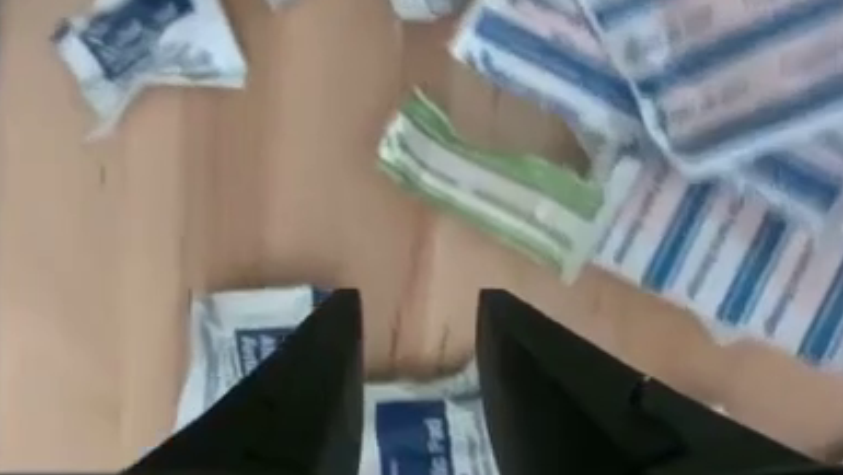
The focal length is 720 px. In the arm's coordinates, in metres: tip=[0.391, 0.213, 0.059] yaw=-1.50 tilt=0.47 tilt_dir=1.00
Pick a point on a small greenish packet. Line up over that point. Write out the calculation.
Small greenish packet: at (537, 206)
Spot straight below the gripper: (514, 264)
Gap right in the picture ≈ 0.006 m
Gap up in the picture ≈ 0.014 m
Picture right, in the arm's axes = (cos(yaw), sin(yaw)) = (cos(-1.50), sin(-1.50)) = (0.071, -0.997)
Picture up, in the arm's axes = (-sin(yaw), cos(yaw)) = (0.997, 0.071)
Move = gap right × picture right + gap up × picture up = 0.006 × (0.071, -0.997) + 0.014 × (0.997, 0.071) = (0.014, -0.005) m
Goal = tip + move = (0.391, 0.213) + (0.014, -0.005) = (0.405, 0.208) m
Length of the move = √(0.014² + (-0.005)²) = 0.015 m
Already lined up (within 0.02 m)? 0.015 < 0.02, so yes
